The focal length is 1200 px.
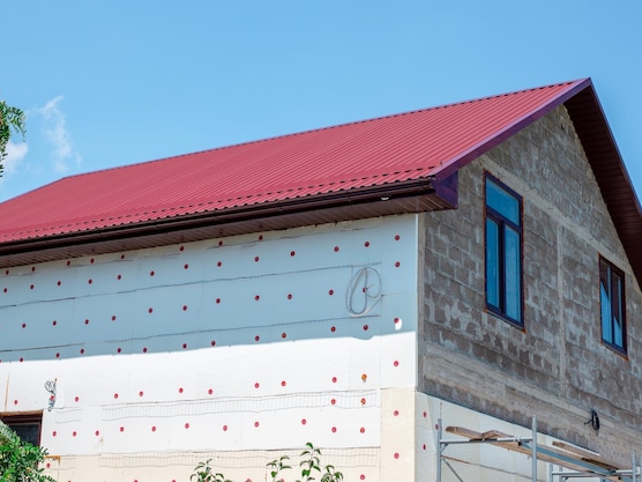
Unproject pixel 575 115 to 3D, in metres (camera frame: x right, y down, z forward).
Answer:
(4.20, -2.07, 19.74)

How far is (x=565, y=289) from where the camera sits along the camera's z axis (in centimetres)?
1834

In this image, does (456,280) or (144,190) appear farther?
(144,190)

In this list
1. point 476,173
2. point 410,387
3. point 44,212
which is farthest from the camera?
point 44,212

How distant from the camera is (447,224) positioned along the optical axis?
1505cm

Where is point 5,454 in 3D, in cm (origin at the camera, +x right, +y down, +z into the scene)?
(-333, 225, 1270)

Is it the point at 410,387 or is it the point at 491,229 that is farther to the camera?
the point at 491,229

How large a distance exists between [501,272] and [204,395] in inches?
173

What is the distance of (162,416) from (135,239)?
94.8 inches

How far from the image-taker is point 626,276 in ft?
69.5

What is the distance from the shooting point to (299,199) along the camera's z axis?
14332mm

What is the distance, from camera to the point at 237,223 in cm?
1522

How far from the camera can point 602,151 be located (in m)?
20.2

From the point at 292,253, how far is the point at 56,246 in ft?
12.5

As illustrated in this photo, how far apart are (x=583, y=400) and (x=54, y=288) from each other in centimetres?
809

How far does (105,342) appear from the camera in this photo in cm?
1645

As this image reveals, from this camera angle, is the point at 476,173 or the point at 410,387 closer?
the point at 410,387

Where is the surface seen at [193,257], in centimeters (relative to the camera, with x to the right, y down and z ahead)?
(-170, 22, 1601)

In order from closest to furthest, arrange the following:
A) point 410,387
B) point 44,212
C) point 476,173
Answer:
point 410,387, point 476,173, point 44,212

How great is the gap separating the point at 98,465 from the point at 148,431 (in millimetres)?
930

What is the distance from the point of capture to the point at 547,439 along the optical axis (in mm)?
16811

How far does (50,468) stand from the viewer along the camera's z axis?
647 inches

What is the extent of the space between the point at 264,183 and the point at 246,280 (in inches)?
53.5
